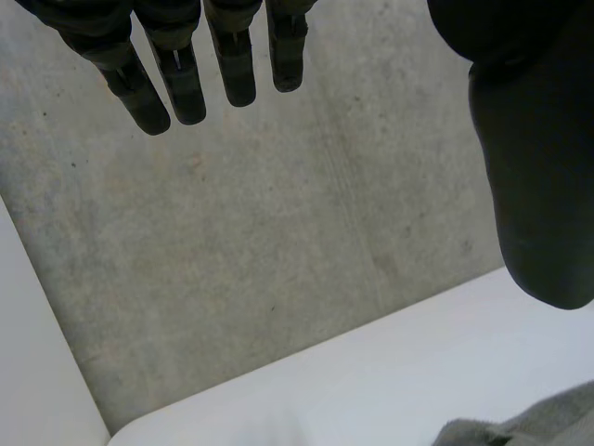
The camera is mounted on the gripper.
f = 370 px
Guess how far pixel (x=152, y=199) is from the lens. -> 0.646 meters
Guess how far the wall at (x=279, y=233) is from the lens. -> 0.688 meters
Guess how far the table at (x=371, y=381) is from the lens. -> 0.541 meters
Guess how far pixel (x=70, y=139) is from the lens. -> 0.616 meters
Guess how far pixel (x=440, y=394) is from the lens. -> 0.470 meters
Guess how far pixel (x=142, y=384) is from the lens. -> 0.671 meters
